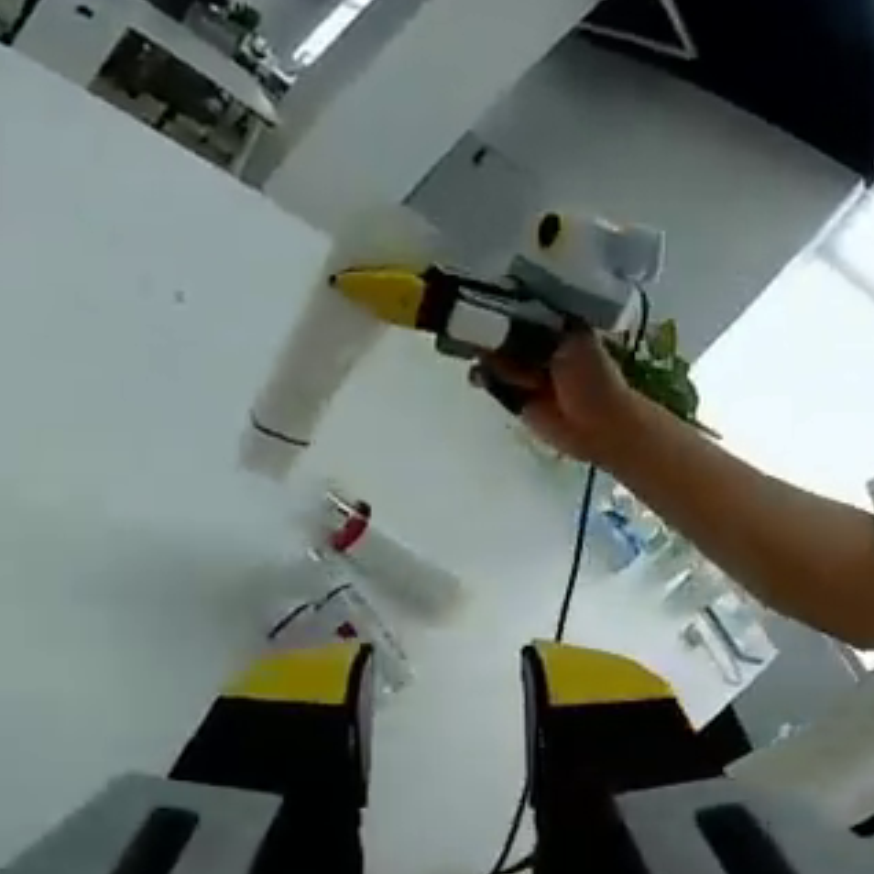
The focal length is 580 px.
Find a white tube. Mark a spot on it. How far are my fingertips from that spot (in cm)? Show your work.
Where the fingertips would meet: at (429, 601), depth ≈ 12.4 cm
White tube: at (333, 333), depth ≈ 31.9 cm
Forward = object depth − fingertip depth = 31.9 − 12.4 = 19.5 cm
Right of the fingertips ≈ -5.7 cm
Down from the fingertips ≈ -7.5 cm
Distance = √(forward² + right² + down²) = √(19.5² + (-5.7)² + (-7.5)²) = 21.7 cm
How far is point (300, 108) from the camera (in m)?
2.690
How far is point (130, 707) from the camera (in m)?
0.227
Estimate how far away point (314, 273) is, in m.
0.989
